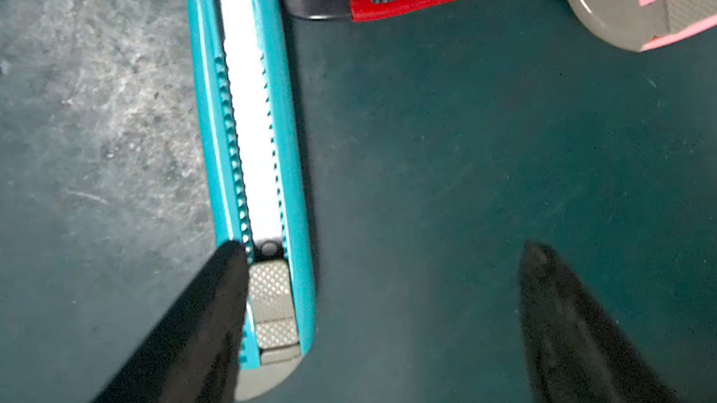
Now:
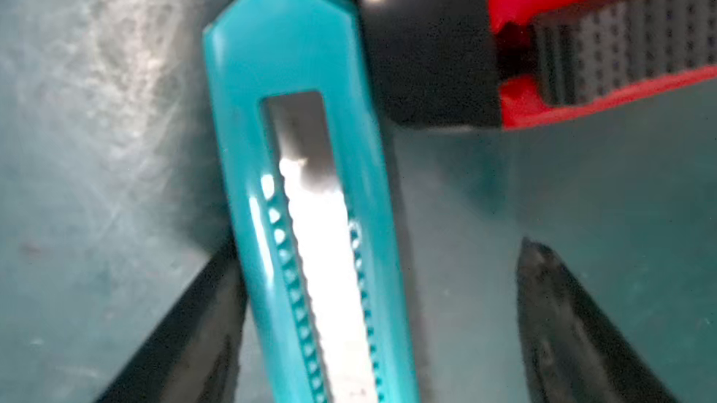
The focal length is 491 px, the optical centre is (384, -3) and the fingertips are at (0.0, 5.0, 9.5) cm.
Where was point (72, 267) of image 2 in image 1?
[96, 112]
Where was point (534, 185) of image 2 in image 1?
[384, 74]
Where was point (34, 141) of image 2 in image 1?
[77, 30]
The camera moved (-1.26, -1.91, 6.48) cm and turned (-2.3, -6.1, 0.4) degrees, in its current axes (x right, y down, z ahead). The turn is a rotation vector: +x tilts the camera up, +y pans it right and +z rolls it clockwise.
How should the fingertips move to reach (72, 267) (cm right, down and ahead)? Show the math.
In image 1: (96, 112)
Lens distortion: small
With the camera's turn undone = (96, 112) rotated by (2.3, 6.1, -0.4) degrees = (165, 88)
Shift in y = 88 - 267 = -179 px
Pixels from centre = 88 - (-3) = 91 px
Depth = (focal length × move down - pixels from centre × move ahead) / shift = (491 × (-1.91) - 91 × 6.48) / (-179) = (-937.81 - 589.68) / (-179) = -1527.49 / (-179) = 8.5 cm
Right of the camera ≈ -5.4 cm
Down from the camera ≈ 4.4 cm
Offset = (right, down, depth) - fingertips = (-5.4, 4.4, 8.5) - (0.0, 5.0, 9.5) = (-5.4, -0.6, -1.0) cm
Between the fingers? no
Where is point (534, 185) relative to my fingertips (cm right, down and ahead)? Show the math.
In image 1: (384, 74)
Lens distortion: small
With the camera's turn undone = (384, 74) rotated by (2.3, 6.1, -0.4) degrees = (437, 54)
Shift in y = 54 - 185 = -131 px
Pixels from centre = 54 - (-3) = 57 px
Depth = (focal length × move down - pixels from centre × move ahead) / shift = (491 × (-1.91) - 57 × 6.48) / (-131) = (-937.81 - 369.36) / (-131) = -1307.17 / (-131) = 10.0 cm
Right of the camera ≈ 3.0 cm
Down from the camera ≈ 3.6 cm
Offset = (right, down, depth) - fingertips = (3.0, 3.6, 10.0) - (0.0, 5.0, 9.5) = (3.0, -1.4, 0.5) cm
Between the fingers? maybe
